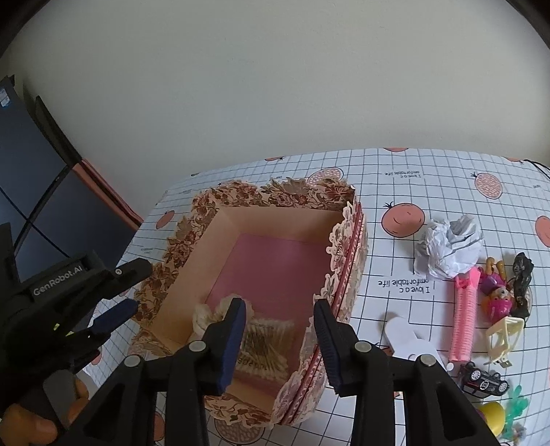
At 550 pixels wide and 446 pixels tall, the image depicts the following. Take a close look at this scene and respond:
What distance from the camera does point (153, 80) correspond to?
45.7 centimetres

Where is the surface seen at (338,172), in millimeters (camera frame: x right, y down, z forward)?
(131, -106, 443)

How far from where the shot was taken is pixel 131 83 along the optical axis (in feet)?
1.536

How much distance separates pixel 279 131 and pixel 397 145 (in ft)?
0.910

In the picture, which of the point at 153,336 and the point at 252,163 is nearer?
the point at 153,336

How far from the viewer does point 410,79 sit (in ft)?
0.984

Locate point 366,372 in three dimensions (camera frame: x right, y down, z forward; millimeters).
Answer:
(30, 48, 56)

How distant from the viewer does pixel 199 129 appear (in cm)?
56.8

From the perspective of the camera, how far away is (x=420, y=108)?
333mm

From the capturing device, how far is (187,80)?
44.7cm

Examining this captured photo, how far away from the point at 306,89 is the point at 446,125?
309 mm

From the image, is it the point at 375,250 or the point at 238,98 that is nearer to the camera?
the point at 375,250

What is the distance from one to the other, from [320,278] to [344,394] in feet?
0.764

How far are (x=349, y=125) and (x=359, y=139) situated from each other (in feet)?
0.133

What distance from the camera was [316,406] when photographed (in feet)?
0.590

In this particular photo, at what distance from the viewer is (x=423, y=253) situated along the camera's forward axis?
0.249m

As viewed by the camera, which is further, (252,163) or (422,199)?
(252,163)

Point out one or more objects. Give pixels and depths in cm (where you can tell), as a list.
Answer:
- pink comb-like toy (463, 316)
- little black toy car (484, 380)
- floral box (346, 243): 19.4 cm
- crumpled white paper ball (447, 249): 19.1 cm
- small doll (495, 294)
- pomegranate-print tablecloth (455, 178): 29.2 cm
